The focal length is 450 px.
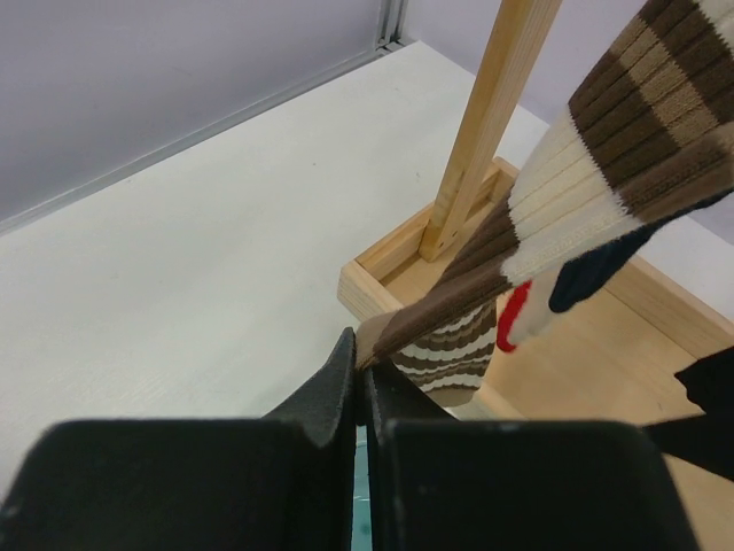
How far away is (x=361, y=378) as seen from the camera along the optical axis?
10.6 cm

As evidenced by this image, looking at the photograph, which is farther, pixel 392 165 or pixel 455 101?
pixel 455 101

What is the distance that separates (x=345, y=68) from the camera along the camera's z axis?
68.7 cm

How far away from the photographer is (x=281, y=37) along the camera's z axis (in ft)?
1.947

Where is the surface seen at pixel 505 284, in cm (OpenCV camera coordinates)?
(2.6, 0.1, 8.3)

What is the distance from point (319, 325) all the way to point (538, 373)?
0.205m

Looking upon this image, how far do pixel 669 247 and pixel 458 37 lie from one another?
16.34 inches

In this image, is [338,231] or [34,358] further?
[338,231]

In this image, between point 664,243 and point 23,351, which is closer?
point 23,351

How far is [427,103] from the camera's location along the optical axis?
61.3 centimetres

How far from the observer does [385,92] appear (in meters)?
0.613

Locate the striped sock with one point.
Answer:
(596, 172)

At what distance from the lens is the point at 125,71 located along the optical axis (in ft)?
1.558

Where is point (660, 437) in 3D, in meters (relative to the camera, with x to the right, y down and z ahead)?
(0.143, 0.078, 0.215)

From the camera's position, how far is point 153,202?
46.1 centimetres

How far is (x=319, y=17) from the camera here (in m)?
0.620

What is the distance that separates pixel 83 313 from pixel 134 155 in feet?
0.800

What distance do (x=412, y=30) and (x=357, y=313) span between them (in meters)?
0.531
